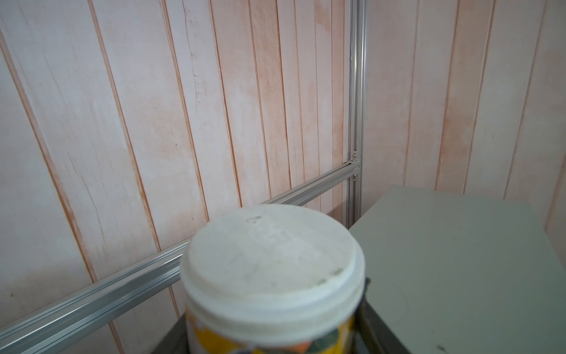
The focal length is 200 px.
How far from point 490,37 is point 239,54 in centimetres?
51.1

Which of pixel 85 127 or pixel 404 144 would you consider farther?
pixel 404 144

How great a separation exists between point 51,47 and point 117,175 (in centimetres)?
12.2

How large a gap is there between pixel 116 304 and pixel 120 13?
0.29m

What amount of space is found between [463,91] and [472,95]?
0.02 m

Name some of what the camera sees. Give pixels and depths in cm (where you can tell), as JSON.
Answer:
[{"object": "white-lidded yellow can", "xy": [273, 269]}, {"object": "counter", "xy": [459, 260], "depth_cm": 23.0}]

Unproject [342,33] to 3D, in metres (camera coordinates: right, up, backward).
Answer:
(0.171, 0.365, -0.520)

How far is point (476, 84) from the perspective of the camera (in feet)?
1.43

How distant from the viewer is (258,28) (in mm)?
348

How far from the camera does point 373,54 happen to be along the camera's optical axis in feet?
1.78

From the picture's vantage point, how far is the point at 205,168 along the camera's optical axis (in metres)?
0.31

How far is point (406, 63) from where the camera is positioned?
504mm

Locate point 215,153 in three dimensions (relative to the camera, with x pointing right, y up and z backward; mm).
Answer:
(-98, 42, -315)

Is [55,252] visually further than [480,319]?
Yes

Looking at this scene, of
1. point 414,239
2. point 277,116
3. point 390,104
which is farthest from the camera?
point 390,104

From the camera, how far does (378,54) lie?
1.757 feet

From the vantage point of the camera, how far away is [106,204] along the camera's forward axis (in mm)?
224

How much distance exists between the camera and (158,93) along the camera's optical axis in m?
0.25
